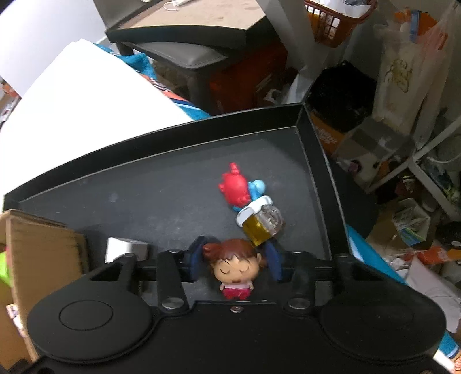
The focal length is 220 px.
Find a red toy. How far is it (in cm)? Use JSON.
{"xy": [234, 186], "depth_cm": 14.6}
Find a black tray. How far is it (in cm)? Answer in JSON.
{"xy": [151, 188], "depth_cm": 17.7}
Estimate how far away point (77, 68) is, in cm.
26.8
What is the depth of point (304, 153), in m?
0.18
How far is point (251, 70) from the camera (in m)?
0.42
